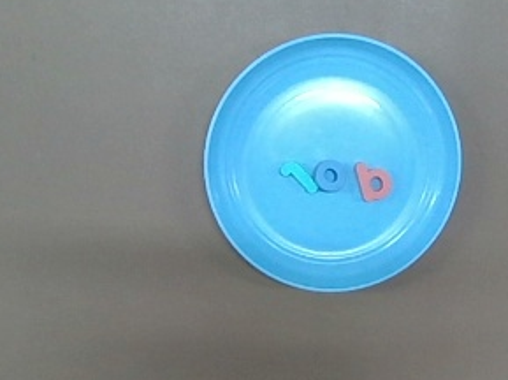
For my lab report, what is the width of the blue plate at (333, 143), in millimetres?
197 millimetres

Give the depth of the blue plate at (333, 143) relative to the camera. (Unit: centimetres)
53.9 centimetres

